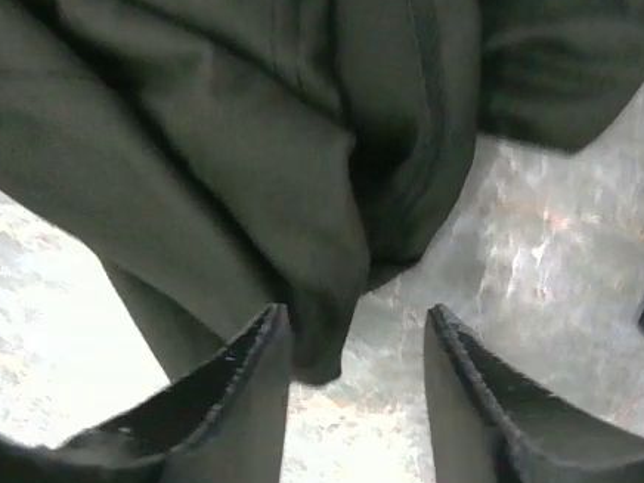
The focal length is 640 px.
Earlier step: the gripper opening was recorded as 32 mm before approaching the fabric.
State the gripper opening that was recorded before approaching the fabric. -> The recorded gripper opening was 32 mm.
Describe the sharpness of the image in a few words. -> Slightly blurry and low-resolution.
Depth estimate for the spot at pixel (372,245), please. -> Roughly 179 millimetres.
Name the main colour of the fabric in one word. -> Green
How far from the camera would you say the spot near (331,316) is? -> Roughly 176 millimetres.
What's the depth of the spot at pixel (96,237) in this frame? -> Roughly 188 millimetres.
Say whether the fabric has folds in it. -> Yes, the fabric has several folds in it.
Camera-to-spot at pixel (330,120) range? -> Roughly 168 millimetres.
